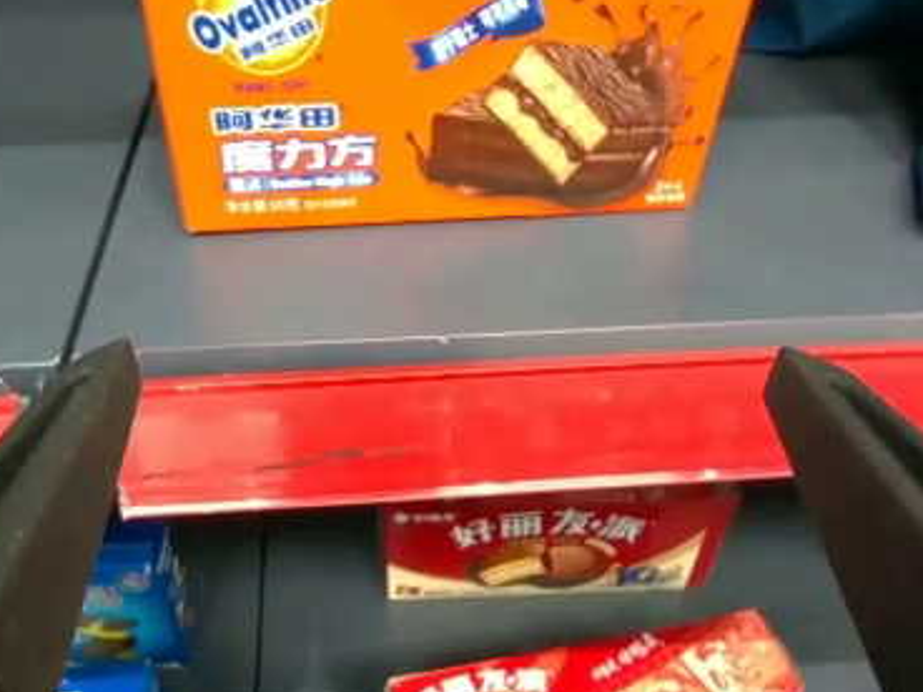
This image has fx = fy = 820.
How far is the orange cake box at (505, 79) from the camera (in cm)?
24.5
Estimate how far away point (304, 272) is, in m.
0.252
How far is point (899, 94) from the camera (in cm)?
33.8
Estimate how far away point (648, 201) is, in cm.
27.9
